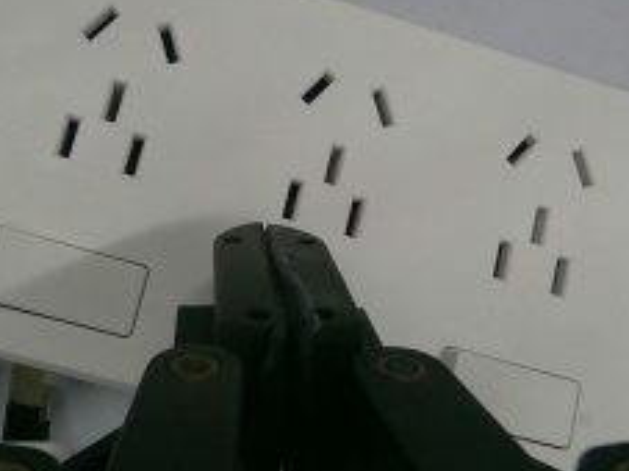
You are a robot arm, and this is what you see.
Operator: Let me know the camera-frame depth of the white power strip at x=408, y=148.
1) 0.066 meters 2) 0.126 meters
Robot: 2
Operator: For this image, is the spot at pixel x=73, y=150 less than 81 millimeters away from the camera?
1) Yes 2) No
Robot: 2
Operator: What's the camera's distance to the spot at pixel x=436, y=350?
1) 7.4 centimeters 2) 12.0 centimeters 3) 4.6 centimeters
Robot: 2
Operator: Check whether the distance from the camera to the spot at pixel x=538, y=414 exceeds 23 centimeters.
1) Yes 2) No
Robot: 2
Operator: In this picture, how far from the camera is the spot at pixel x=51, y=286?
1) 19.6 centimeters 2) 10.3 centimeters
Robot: 2
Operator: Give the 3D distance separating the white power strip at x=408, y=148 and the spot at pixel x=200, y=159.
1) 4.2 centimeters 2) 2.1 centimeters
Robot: 1
